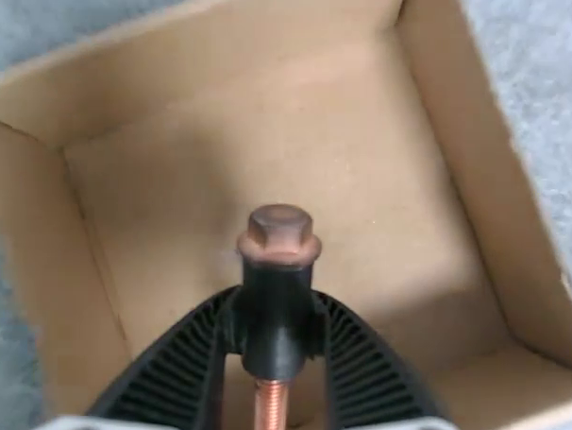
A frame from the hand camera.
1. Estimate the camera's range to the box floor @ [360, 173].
The photo places the box floor @ [360, 173] at a depth of 17.9 centimetres.
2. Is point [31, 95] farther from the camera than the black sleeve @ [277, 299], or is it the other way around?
Looking at point [31, 95] and the black sleeve @ [277, 299], the one further back is point [31, 95].
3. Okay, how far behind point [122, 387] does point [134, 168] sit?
Measured from the camera, point [134, 168] sits behind point [122, 387] by 10.4 centimetres.
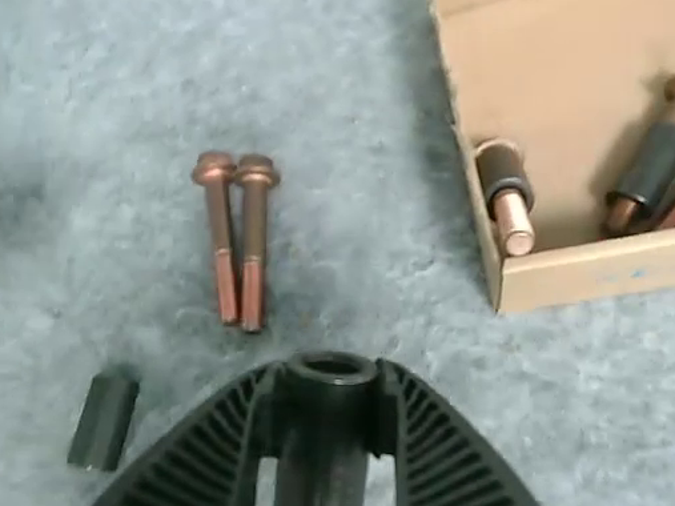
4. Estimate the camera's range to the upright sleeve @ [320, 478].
The photo places the upright sleeve @ [320, 478] at a depth of 11.6 centimetres.
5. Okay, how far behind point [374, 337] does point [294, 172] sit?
Measured from the camera, point [294, 172] sits behind point [374, 337] by 3.7 centimetres.
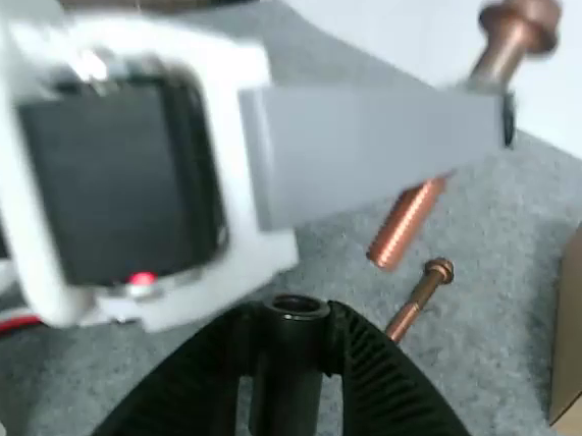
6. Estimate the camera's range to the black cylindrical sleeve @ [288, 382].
The photo places the black cylindrical sleeve @ [288, 382] at a depth of 11.5 centimetres.
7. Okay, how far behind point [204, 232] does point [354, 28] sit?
Measured from the camera, point [354, 28] sits behind point [204, 232] by 52.7 centimetres.
